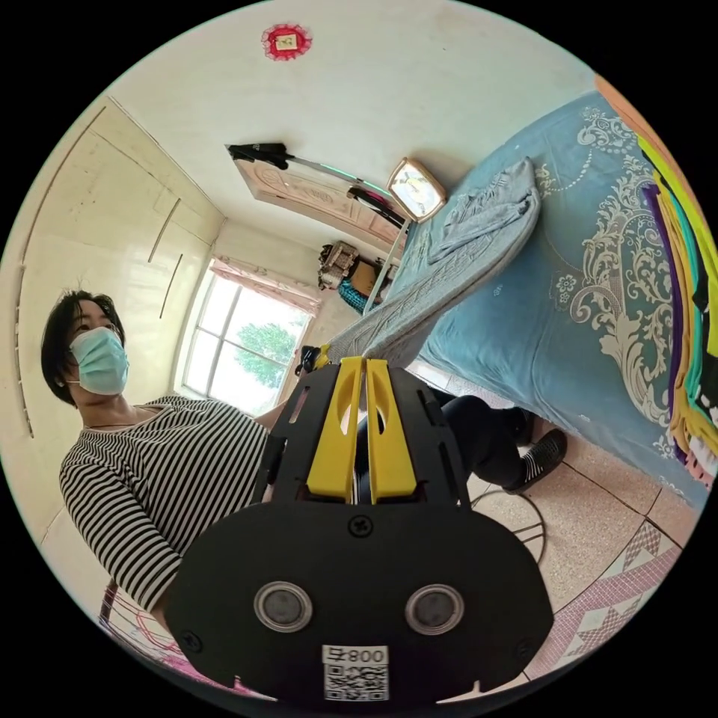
Q1. What's the additional depth of point (x=393, y=183) compared with point (x=445, y=203)?
A1. 0.2 m.

Q2. Find the distance between point (x=355, y=220) and the camera.
A2. Roughly 2.2 m from the viewpoint.

Q3. Point (x=495, y=378) and point (x=231, y=311): which of them is farther from the lens?
A3. Point (x=231, y=311).

Q4. Estimate the true distance between point (x=393, y=183) and point (x=445, y=203).
A4. Looks like 0.5 m.

Q5. I want to know how far point (x=327, y=255) is from the camera.
A5. 2.8 m, roughly.

